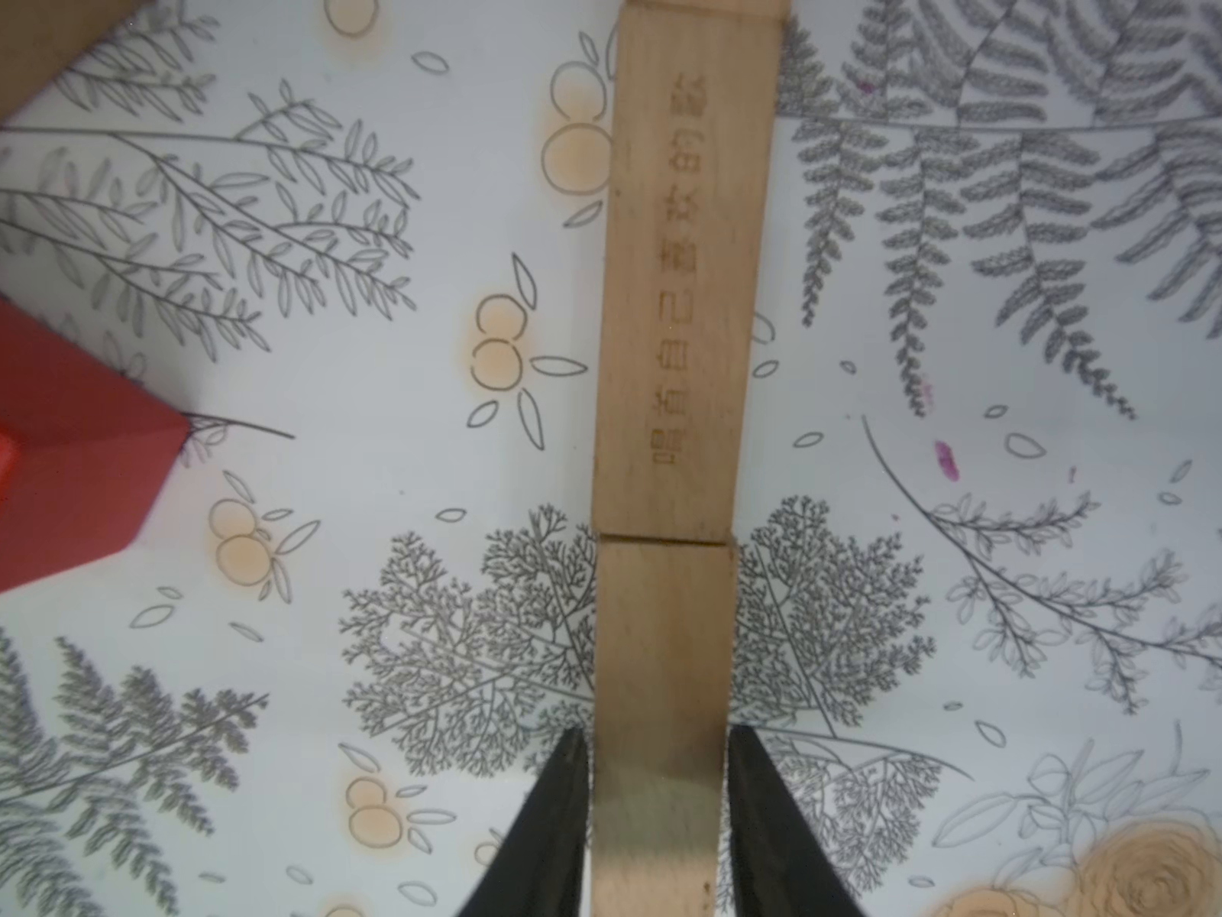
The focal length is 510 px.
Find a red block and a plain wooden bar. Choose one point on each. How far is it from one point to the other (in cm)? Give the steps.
Red block: pixel (45, 447), depth ≈ 7.3 cm
Plain wooden bar: pixel (667, 587), depth ≈ 8.8 cm
Offset across the image ≈ 9.2 cm
Depth offset = 8.8 - 7.3 = 1.5 cm
Total distance = √(offset across the image² + depth offset²) = √(9.2² + 1.5²) = 9.3 cm
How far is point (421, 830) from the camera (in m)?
0.112
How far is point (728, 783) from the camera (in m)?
0.092
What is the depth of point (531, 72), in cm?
9.0
